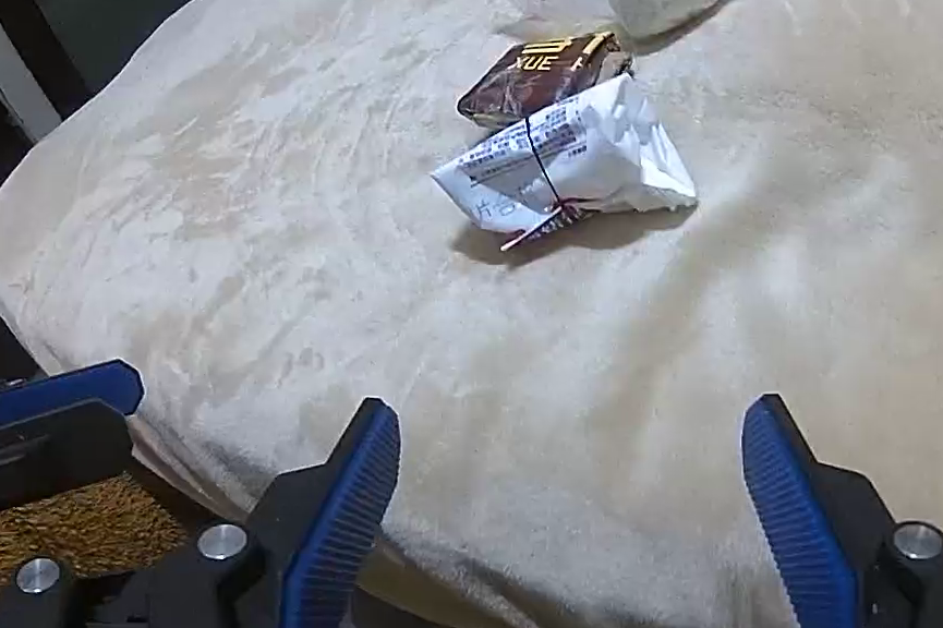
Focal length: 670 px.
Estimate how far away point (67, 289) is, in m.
0.330
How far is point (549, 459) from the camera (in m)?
0.190
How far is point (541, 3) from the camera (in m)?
0.312
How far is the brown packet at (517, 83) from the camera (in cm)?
28.4
